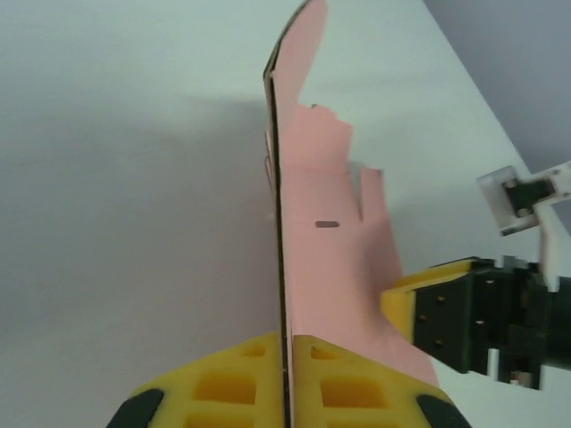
The camera is separated from the point at (165, 184) by 25.2 cm.
Given the point at (461, 378) and the point at (115, 276), the farther one from the lens is the point at (461, 378).
The nearer to the camera, of the point at (329, 385) and the point at (203, 121), is the point at (329, 385).
Out of the point at (507, 148) and the point at (58, 216), the one further from the camera is the point at (507, 148).
The actual distance between the point at (461, 378) and the point at (115, 276) is close to 28.2 cm.
The direct distance between the point at (203, 121) and the point at (165, 184) works out to 6.4 cm.
